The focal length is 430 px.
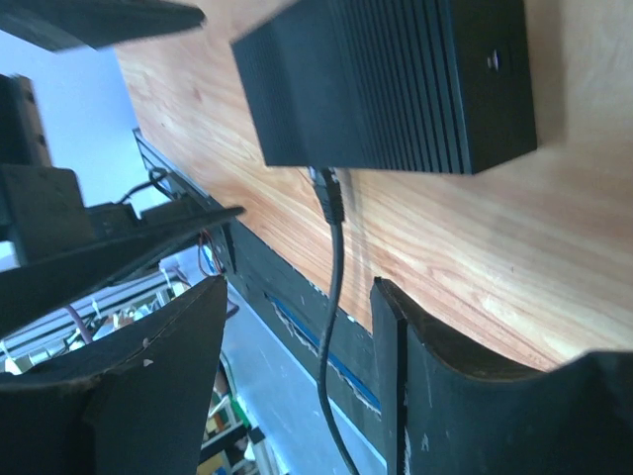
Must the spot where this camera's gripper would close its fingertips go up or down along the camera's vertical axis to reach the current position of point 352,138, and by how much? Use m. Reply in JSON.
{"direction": "up", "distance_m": 0.053}

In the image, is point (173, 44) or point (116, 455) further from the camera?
point (173, 44)

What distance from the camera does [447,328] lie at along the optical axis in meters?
0.10

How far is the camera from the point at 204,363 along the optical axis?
0.12 metres

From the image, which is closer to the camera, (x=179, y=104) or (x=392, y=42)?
(x=392, y=42)

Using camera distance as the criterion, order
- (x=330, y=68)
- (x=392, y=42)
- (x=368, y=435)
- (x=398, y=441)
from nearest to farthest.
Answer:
(x=398, y=441), (x=392, y=42), (x=330, y=68), (x=368, y=435)

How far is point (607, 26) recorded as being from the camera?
9.8cm

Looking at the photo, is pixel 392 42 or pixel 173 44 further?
pixel 173 44

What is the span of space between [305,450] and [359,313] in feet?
1.16

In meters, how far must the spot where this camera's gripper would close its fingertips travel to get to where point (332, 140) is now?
0.06

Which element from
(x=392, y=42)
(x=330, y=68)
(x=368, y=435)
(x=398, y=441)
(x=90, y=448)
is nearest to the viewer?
(x=90, y=448)

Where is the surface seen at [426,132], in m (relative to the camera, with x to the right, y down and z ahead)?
(0.032, -0.030, 0.122)

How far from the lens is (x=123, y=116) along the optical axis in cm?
70.0

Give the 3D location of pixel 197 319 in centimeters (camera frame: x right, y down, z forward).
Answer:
(-3.2, 2.2, 11.2)

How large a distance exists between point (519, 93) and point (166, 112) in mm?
448

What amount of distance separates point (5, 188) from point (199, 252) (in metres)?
0.40

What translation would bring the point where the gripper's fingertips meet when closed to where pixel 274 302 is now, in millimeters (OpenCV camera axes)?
(-32, 44, 252)

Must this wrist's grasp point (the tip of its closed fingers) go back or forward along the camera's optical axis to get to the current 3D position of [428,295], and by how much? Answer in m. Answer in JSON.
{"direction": "forward", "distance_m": 0.049}

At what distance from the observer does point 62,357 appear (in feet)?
0.26

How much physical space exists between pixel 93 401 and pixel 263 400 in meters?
0.63

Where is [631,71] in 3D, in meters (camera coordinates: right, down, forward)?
(0.073, -0.038, 0.098)

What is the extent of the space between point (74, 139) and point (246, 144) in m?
0.50

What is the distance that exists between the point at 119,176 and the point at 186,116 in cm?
38.7

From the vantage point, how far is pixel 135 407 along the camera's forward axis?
7.5cm

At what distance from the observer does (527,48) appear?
0.12m

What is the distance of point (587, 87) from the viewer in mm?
107

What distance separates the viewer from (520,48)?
0.373 ft
